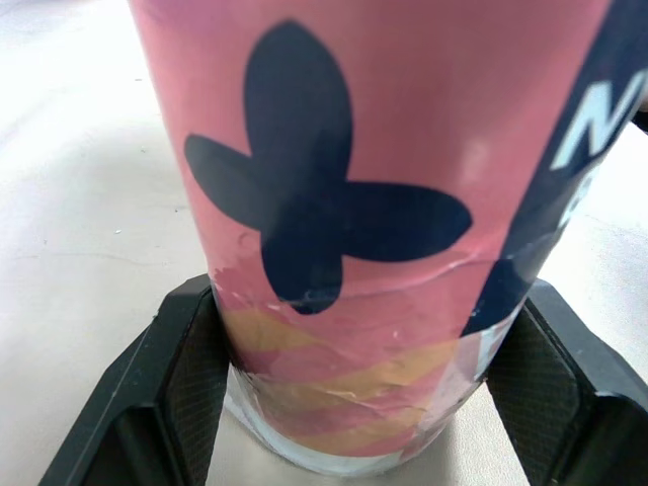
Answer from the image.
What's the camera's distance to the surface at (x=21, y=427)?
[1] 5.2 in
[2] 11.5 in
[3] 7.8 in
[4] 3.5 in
4
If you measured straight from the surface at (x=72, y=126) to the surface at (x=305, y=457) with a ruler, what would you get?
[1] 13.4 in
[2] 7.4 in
2
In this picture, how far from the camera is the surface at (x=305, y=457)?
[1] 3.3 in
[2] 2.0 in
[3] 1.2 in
1
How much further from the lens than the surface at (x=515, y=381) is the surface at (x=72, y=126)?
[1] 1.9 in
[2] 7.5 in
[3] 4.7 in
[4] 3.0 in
3
